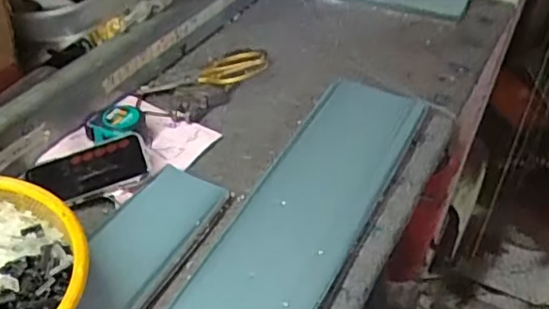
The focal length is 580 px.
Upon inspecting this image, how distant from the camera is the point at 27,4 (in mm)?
774

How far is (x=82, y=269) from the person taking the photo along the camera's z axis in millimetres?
461

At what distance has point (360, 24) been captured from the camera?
0.960m

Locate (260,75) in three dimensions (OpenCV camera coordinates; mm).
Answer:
(-21, -114, 839)

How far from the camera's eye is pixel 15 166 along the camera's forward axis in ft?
2.168

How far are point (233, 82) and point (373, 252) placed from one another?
1.043 ft

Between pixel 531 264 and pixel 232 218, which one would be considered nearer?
pixel 232 218

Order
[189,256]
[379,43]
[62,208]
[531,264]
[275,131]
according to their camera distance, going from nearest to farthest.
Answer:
[62,208] → [189,256] → [275,131] → [379,43] → [531,264]

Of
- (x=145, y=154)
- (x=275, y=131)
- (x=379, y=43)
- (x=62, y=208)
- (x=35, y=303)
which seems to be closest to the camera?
(x=35, y=303)

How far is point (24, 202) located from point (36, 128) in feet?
0.496

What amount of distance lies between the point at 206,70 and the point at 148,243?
1.061ft

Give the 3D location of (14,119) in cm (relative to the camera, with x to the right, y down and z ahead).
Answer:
(-30.5, -4.2, 64.6)

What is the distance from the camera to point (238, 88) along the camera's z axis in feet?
2.687

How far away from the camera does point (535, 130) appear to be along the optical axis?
6.150 feet

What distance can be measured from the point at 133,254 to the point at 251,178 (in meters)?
0.189

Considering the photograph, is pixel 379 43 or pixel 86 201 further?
pixel 379 43

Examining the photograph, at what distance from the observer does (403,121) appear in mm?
780

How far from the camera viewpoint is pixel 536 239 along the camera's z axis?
1.797 m

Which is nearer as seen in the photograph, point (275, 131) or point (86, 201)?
point (86, 201)

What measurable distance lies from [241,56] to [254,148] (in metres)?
0.169

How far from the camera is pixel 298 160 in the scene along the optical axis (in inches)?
27.59

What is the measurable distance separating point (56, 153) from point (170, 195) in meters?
0.172

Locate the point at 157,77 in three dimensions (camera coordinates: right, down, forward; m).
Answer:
(-0.179, -0.118, 0.872)
